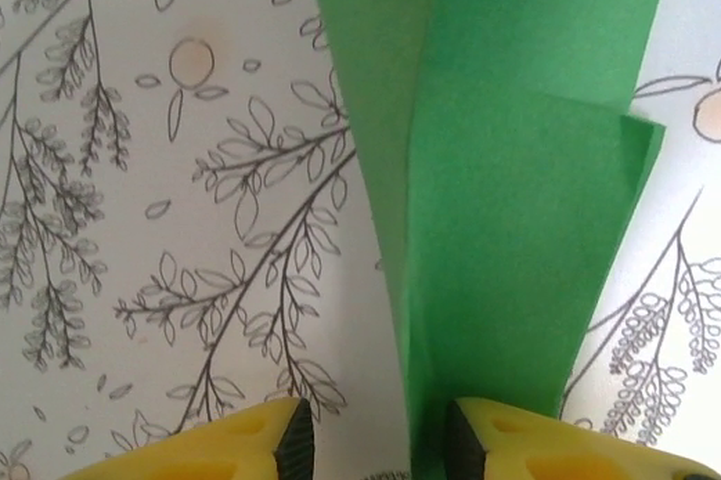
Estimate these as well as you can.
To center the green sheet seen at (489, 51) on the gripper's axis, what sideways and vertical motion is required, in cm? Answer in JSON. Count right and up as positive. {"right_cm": 1.6, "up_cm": 5.9}
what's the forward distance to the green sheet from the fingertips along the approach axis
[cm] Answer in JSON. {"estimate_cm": 2.0}
